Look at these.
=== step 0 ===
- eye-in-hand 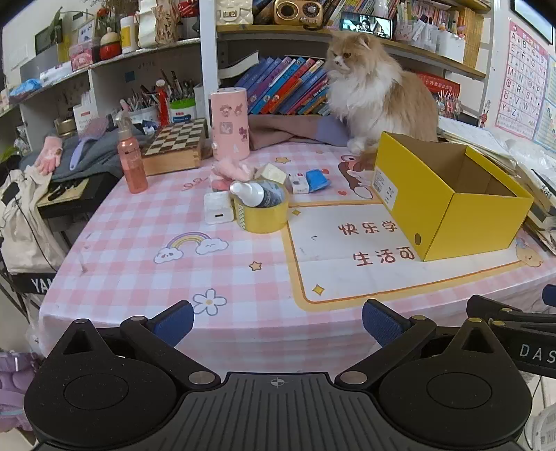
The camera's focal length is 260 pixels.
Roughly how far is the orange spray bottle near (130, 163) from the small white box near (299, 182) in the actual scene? Approximately 0.331 meters.
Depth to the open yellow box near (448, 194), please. Approximately 0.272 meters.
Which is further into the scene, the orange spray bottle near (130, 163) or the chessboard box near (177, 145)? The chessboard box.
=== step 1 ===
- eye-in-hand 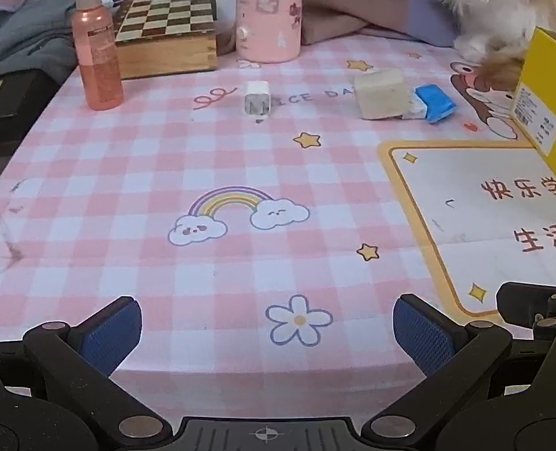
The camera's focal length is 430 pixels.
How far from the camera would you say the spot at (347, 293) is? Approximately 0.283 meters.
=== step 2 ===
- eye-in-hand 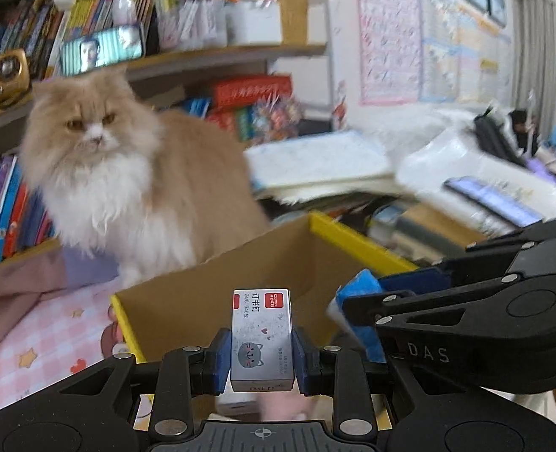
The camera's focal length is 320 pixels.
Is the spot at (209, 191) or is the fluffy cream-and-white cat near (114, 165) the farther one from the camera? The spot at (209, 191).
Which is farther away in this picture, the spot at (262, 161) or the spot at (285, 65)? The spot at (285, 65).
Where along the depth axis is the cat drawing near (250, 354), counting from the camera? Approximately 0.139 meters.
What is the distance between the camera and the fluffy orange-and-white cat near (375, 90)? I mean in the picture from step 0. Approximately 0.483 meters.
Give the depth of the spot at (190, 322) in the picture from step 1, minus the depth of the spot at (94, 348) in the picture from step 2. -0.082 meters.
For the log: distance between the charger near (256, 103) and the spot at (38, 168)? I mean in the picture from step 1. Approximately 0.231 meters.
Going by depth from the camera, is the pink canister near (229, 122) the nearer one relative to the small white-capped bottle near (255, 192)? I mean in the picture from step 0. No.
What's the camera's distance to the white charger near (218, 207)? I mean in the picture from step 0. Approximately 0.386 meters.
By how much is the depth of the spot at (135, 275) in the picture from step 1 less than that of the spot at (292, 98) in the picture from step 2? 0.487 meters.
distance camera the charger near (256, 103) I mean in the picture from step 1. Approximately 0.431 meters.
